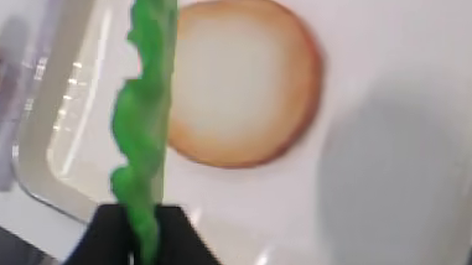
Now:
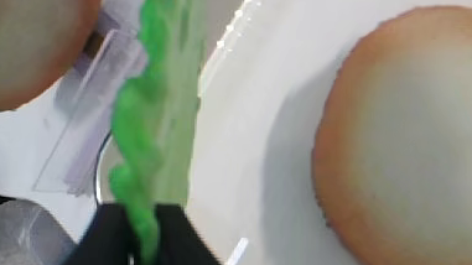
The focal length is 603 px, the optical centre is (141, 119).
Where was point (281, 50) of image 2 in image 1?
[117, 49]
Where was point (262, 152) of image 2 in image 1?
hidden
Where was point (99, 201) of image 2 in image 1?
[18, 177]
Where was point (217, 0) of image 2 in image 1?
[70, 27]
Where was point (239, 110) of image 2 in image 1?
[100, 94]
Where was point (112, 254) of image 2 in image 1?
on the gripper
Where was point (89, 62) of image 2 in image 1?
out of view
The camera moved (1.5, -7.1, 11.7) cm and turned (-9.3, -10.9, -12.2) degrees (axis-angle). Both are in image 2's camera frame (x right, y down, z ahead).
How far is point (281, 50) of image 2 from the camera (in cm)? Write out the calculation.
Same point in image 1: (117, 49)
Lens distortion: small
Without the rotation = (117, 49) rotated by (9.3, 10.9, 12.2) degrees = (260, -45)
Parallax in y = -45 - 50 = -95 px
Pixels from centre = -45 - 119 = -164 px
Depth = (focal length · move down - pixels from centre · move ahead) / parallax = (603 · (-7.1) - (-164) · 11.7) / (-95) = (-4281.3 - (-1918.8)) / (-95) = -2362.5 / (-95) = 24.9 cm
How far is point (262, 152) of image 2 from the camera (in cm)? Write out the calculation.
Same point in image 1: hidden, so can't triangulate
Depth by eye ≈ 24.7 cm
